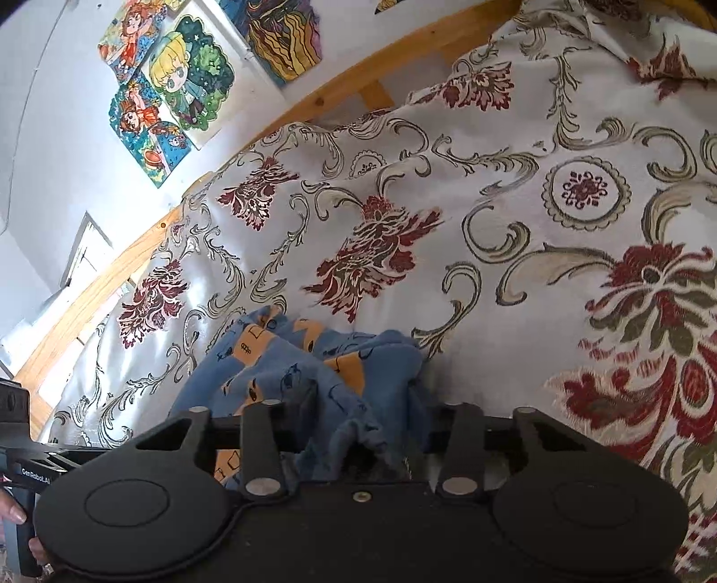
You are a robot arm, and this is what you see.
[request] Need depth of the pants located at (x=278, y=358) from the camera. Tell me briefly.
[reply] Its depth is about 19.6 centimeters.
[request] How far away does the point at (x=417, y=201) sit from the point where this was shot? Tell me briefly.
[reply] 35.6 centimeters.
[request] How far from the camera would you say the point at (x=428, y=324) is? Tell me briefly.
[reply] Estimated at 20.8 centimeters.
